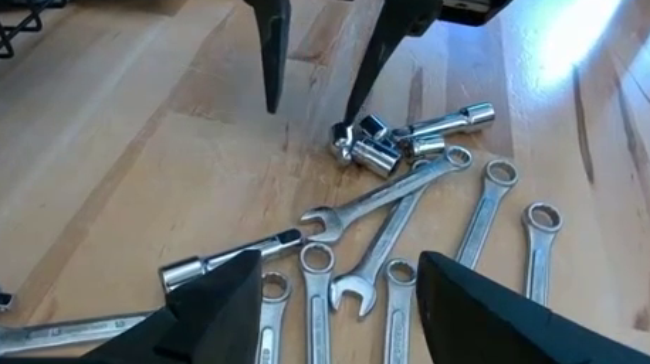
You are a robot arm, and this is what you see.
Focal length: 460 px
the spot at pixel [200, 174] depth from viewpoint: 26.1 cm
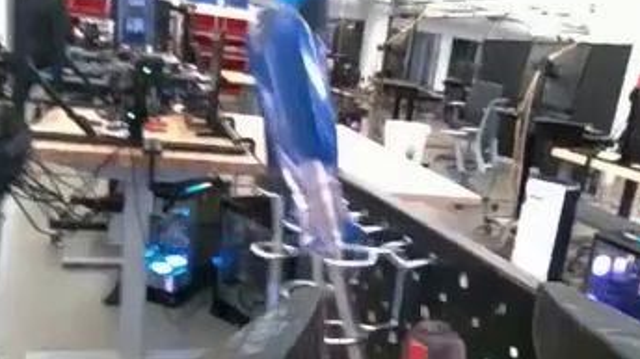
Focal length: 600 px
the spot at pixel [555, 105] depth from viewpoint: 384.5 cm
